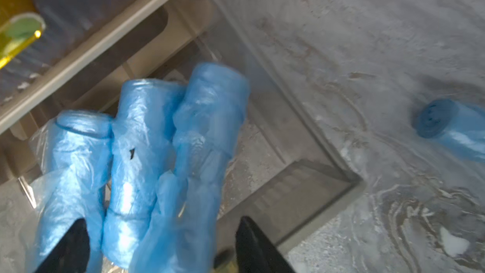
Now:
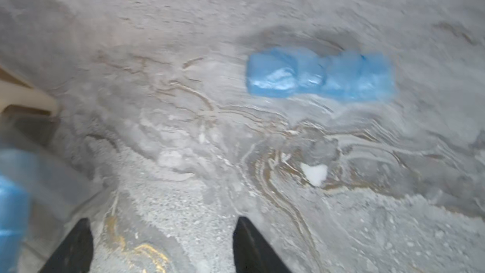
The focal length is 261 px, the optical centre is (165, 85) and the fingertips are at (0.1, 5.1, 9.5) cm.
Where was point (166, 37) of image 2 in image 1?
[342, 38]
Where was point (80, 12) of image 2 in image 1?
out of view
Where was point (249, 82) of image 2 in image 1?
[438, 126]
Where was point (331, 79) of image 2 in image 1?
out of view
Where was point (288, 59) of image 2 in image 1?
out of view
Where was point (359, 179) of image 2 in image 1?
out of view
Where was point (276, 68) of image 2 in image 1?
[482, 128]
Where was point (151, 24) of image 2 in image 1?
[330, 18]
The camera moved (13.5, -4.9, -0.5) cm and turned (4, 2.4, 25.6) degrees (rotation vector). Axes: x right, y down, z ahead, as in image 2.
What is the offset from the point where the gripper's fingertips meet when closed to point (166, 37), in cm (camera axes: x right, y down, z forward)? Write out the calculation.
Same point in image 1: (342, 38)
Lens distortion: small
Corrected for the turn = (342, 38) rotated by (-4, -2.4, -25.6) degrees = (292, -9)
Disparity in x = 292 - 166 = 126 px
Pixels from centre = 292 - 165 = 127 px
Depth = (focal length * move right - pixels from centre * move ahead) / disparity = (261 * 13.5 - 127 * (-0.5)) / 126 = (3523.5 - (-63.5)) / 126 = 3587 / 126 = 28.5 cm
Right of the camera ≈ 0.2 cm
Down from the camera ≈ -4.8 cm
Offset = (right, down, depth) - fingertips = (0.2, -4.8, 28.5) - (0.1, 5.1, 9.5) = (0.1, -9.9, 19.0) cm
Would the fingertips close on that exact spot? no
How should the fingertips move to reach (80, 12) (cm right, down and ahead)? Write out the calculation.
Same point in image 1: out of view, so can't triangulate
Depth by eye ≈ 30.5 cm
Right of the camera ≈ -9.9 cm
Down from the camera ≈ -7.9 cm
Offset = (right, down, depth) - fingertips = (-9.9, -7.9, 30.5) - (0.1, 5.1, 9.5) = (-10.0, -13.0, 21.0) cm
Would the fingertips close on that exact spot? no
